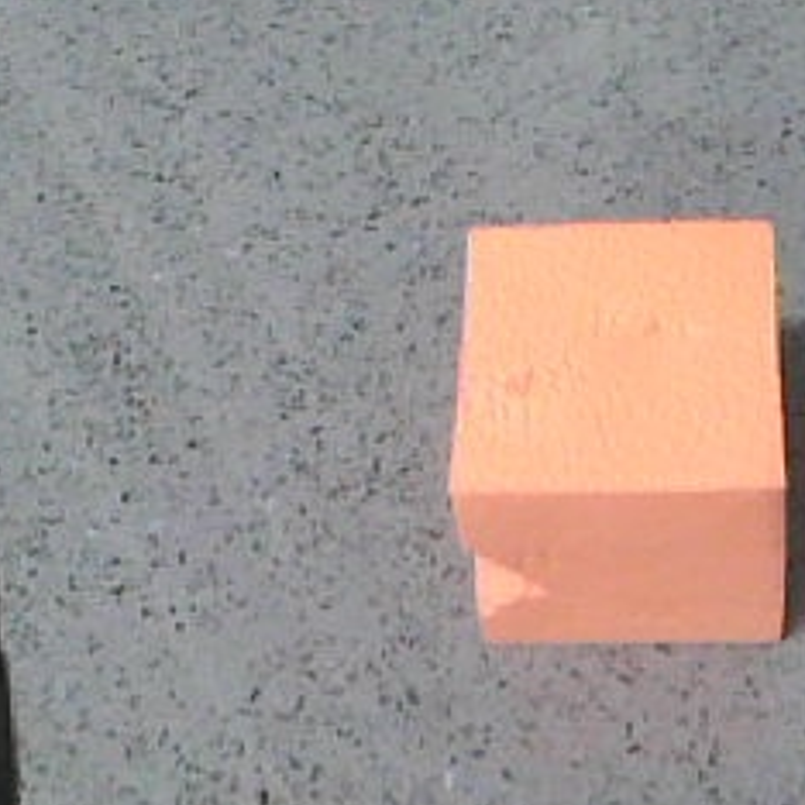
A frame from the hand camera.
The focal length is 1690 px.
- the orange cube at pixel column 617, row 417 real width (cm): 5.7
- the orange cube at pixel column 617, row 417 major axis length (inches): 3.2
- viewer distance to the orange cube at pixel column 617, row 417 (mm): 298
